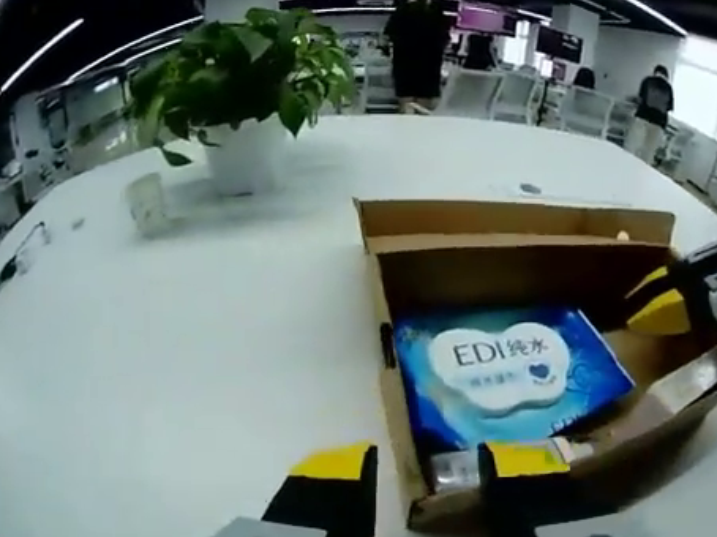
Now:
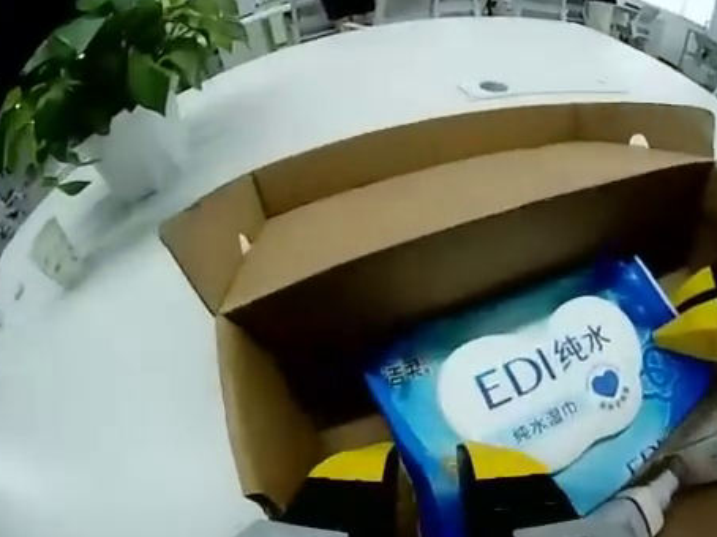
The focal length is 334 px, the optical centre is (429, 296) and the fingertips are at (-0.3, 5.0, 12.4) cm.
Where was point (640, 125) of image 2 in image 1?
[627, 225]
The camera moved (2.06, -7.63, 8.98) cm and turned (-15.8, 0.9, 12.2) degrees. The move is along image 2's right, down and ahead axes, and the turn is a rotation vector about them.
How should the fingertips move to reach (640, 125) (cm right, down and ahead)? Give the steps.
In image 1: (627, 225)
Lens distortion: too large to triangulate
Depth ≈ 20.3 cm
Right of the camera ≈ 16.9 cm
Down from the camera ≈ -13.7 cm
Offset = (right, down, depth) - fingertips = (16.9, -13.7, 20.3) - (-0.3, 5.0, 12.4) = (17.2, -18.7, 7.9) cm
If I closed now, would that point be between the fingertips? no
